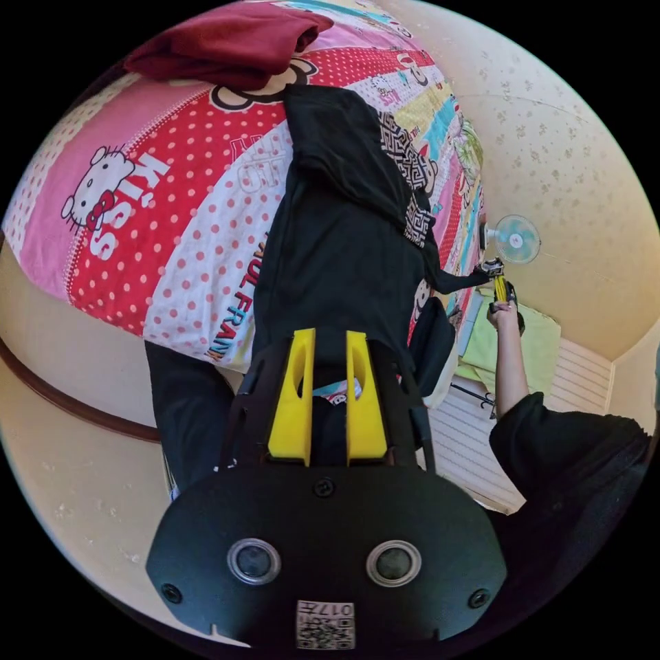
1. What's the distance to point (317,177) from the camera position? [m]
0.208 m
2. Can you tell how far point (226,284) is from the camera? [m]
0.193 m
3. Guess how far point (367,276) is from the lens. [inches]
13.9 in
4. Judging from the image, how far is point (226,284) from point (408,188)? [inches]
17.1 in
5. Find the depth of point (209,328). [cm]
19.4 cm
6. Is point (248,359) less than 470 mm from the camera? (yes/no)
yes
